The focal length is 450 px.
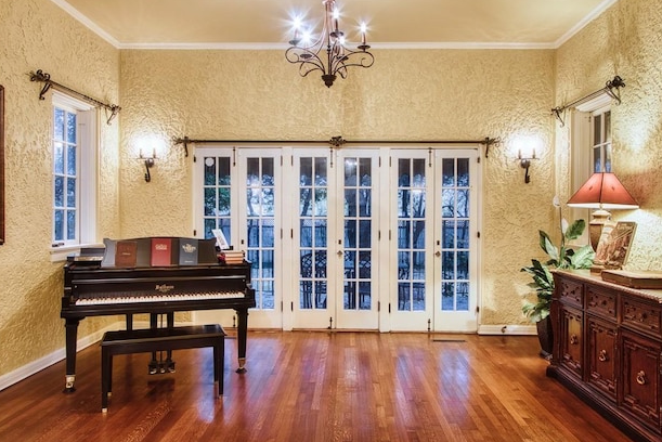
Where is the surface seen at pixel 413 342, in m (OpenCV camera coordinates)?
(0.92, 1.37, 4.97)

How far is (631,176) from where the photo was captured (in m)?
3.81

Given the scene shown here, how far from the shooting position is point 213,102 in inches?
213

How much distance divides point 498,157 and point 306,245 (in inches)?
100

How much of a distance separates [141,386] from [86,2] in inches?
143

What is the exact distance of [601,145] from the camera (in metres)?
4.60

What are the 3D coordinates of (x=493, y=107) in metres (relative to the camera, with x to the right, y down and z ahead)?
(1.94, -1.35, 5.31)

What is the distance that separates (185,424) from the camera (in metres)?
3.00

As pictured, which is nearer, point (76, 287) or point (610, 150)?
point (76, 287)

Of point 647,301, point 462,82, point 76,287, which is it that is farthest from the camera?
point 462,82

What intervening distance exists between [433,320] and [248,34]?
3.99 meters

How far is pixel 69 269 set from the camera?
357 cm

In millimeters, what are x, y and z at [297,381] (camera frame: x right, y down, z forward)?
(-285, 1367, 3774)

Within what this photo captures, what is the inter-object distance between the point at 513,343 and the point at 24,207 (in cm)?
507

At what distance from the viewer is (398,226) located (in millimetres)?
5399

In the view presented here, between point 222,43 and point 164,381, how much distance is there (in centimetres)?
384

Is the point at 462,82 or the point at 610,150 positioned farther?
the point at 462,82

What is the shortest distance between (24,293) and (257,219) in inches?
96.1

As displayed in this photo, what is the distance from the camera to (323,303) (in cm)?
545

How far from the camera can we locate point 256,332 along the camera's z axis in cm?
540

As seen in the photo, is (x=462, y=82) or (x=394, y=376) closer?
(x=394, y=376)

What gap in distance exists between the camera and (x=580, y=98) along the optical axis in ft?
15.4

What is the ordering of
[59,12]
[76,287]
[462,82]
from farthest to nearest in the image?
[462,82], [59,12], [76,287]
